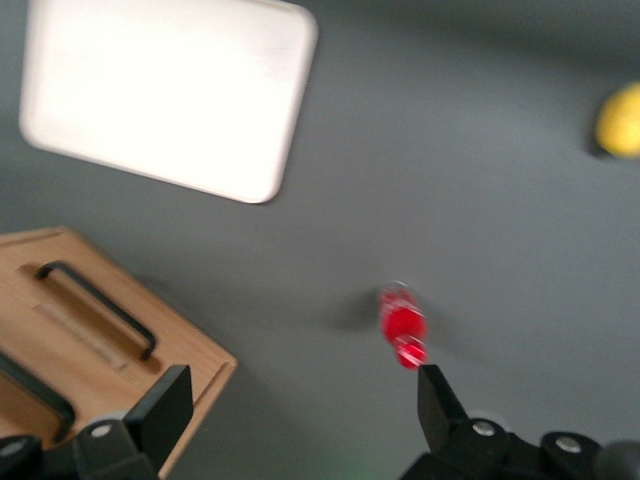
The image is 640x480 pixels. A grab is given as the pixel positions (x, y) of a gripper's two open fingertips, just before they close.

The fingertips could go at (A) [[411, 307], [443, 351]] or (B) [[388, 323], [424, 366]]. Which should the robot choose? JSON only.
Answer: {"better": "B", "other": "slips"}

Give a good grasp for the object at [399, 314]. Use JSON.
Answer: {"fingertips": [[382, 357], [430, 326]]}

